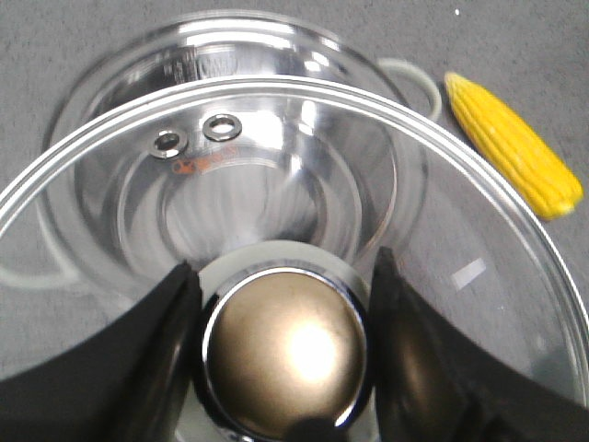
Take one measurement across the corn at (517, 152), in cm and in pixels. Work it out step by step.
True size: about 18.4 cm
Edge pixels: (445, 74), (571, 211)
Apparent size = sqrt((571 - 445)^2 + (211 - 74)^2) = 186 px
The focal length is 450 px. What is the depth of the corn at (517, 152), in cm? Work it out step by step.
Depth = focal length * true size / apparent size = 450 * 18.4 / 186 = 44.5 cm
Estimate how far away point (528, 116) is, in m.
0.49
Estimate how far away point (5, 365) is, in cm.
33.2
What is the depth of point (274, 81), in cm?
19.0
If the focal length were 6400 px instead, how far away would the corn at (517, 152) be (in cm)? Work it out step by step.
Depth = focal length * true size / apparent size = 6400 * 18.4 / 186 = 633.1 cm
